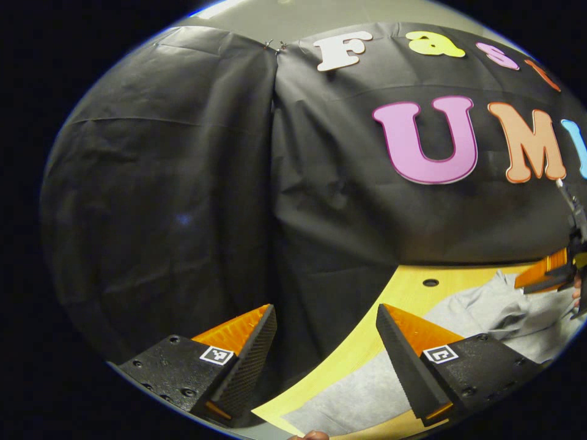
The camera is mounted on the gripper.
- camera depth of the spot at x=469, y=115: 12.4 inches.
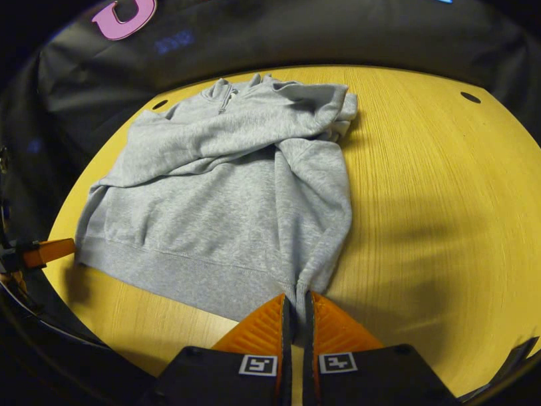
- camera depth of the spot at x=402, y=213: 7.3 inches.
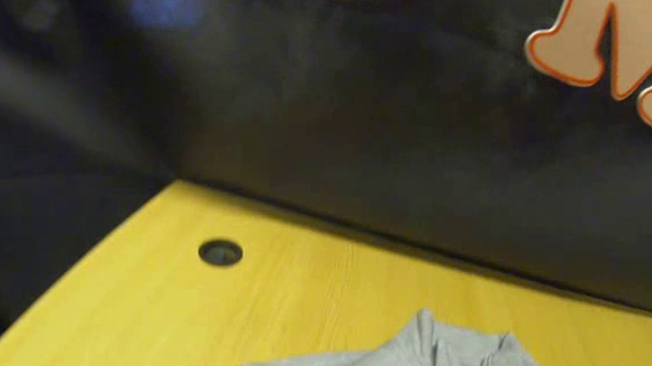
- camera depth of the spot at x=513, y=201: 14.2 inches.
